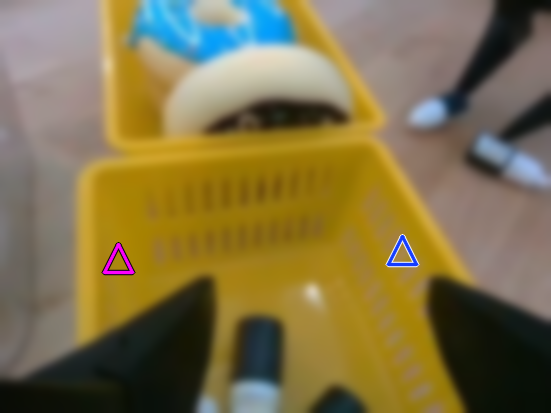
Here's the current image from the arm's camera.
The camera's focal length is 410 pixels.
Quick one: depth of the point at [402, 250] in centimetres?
15.1

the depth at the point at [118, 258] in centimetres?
14.3

